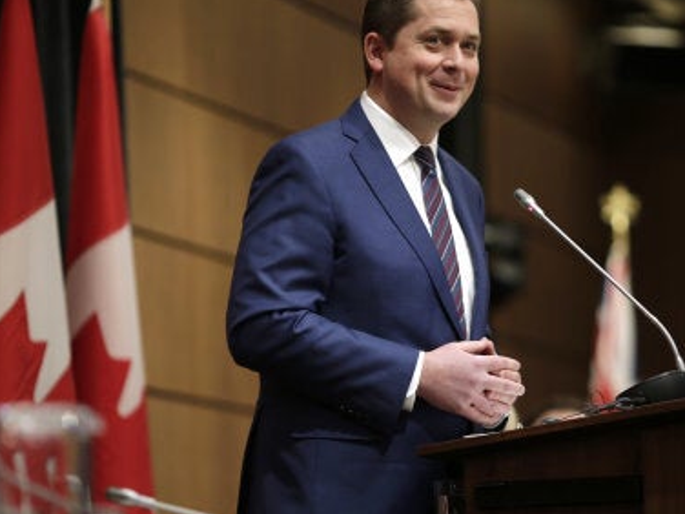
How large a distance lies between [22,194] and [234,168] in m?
4.50

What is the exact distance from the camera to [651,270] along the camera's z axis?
20.7 meters

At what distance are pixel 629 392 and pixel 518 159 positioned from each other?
12.8m

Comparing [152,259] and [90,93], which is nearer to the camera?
[90,93]

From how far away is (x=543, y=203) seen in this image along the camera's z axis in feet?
62.9

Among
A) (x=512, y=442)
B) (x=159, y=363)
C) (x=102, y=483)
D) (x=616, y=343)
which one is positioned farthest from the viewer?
(x=616, y=343)

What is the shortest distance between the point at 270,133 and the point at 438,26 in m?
7.26

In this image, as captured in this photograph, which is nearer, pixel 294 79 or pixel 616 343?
pixel 294 79

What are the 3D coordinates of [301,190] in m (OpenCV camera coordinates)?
(-0.07, -0.11, 6.45)

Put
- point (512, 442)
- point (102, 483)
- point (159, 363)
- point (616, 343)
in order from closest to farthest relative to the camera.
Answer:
point (512, 442), point (102, 483), point (159, 363), point (616, 343)

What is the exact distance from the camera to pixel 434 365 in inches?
244

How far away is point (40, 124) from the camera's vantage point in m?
9.12

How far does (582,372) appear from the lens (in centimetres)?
1989

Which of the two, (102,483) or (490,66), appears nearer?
(102,483)

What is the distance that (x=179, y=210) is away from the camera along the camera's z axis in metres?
12.8

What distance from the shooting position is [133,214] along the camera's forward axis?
1226 centimetres

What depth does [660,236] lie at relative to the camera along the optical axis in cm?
2073

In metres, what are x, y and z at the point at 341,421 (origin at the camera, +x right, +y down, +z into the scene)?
(0.00, 0.27, 6.36)

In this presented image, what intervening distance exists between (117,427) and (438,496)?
10.7 ft

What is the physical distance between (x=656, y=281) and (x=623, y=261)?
1.28 meters

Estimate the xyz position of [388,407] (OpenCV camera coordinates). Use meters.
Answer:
(0.07, 0.24, 6.23)

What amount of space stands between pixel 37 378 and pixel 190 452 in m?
4.01

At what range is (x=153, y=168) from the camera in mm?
12396
